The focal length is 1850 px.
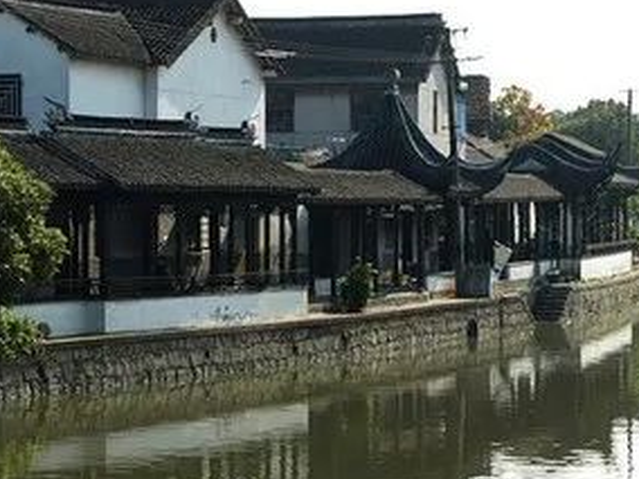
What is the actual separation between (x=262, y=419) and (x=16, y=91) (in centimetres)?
1522

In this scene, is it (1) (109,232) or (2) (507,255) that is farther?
(2) (507,255)

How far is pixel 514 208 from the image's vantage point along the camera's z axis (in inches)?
2507

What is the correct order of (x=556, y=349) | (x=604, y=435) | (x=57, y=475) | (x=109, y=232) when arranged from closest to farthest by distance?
1. (x=57, y=475)
2. (x=604, y=435)
3. (x=109, y=232)
4. (x=556, y=349)

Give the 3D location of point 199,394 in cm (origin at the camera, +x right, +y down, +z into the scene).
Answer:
(-239, 309, 3671)

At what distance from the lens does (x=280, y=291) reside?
43194mm

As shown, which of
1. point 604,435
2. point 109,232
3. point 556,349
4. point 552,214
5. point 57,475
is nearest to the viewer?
point 57,475

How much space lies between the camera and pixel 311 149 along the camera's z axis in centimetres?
6747

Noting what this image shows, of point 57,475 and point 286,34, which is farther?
point 286,34

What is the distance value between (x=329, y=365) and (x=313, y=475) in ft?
45.8

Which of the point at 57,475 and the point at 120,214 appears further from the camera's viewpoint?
the point at 120,214

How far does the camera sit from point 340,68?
231 feet

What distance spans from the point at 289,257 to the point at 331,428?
13.6 meters

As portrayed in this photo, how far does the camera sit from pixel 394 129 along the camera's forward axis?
55.1 meters

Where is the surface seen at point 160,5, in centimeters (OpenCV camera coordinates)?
(-449, -662, 5238)

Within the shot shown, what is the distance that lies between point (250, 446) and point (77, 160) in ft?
32.5

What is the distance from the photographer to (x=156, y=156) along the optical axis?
4115 cm

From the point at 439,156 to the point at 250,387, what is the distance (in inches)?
743

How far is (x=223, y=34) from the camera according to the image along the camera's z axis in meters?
53.3

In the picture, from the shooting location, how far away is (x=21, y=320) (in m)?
33.3

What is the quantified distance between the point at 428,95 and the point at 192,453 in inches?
1683

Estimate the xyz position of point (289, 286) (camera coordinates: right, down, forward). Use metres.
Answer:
(-0.72, 1.12, 43.76)

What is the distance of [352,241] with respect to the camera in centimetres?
5171
